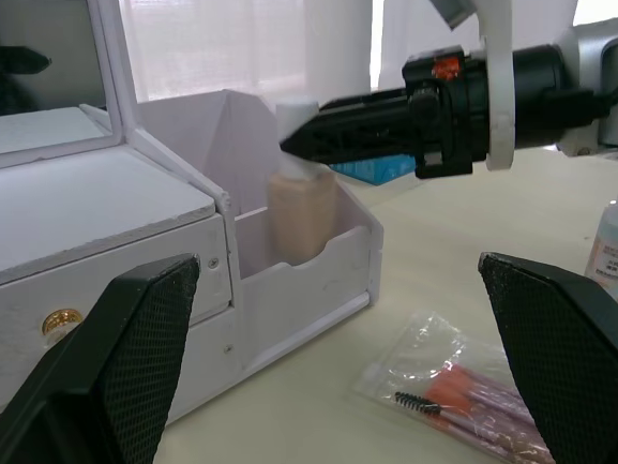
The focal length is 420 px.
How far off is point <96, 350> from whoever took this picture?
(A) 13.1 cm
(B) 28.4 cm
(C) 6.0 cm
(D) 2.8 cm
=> C
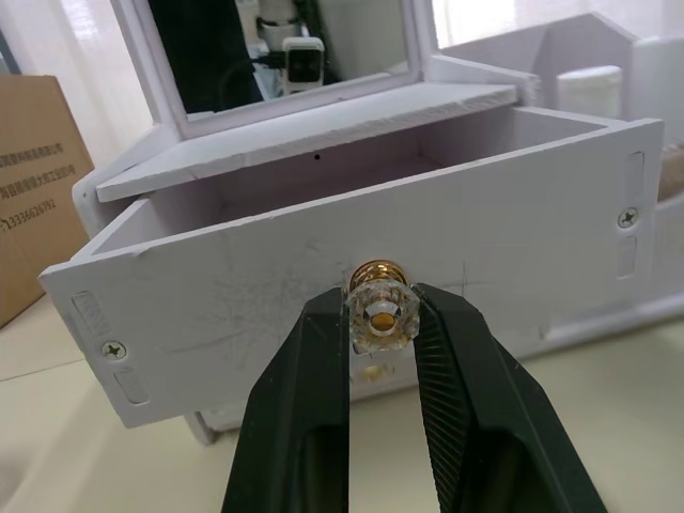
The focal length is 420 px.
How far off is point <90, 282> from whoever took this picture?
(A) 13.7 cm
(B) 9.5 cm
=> B
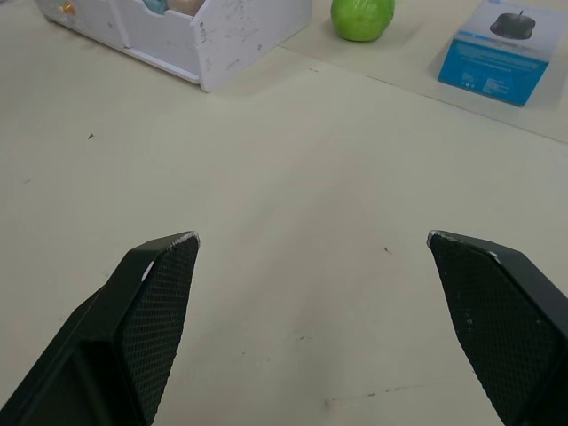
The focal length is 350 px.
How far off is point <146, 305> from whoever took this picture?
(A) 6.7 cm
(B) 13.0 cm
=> A
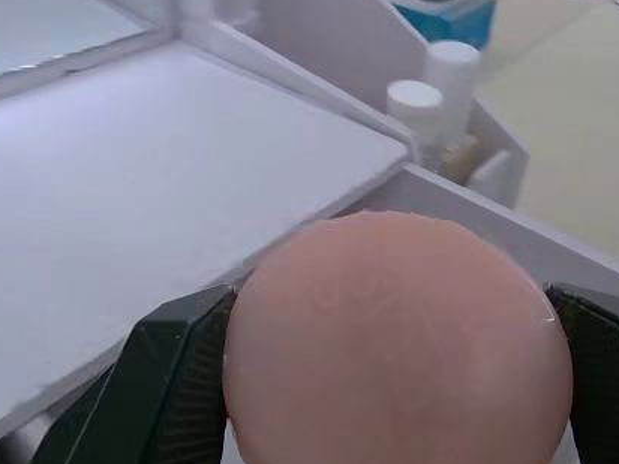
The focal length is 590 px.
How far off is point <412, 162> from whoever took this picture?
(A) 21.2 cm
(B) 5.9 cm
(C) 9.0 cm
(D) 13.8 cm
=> A
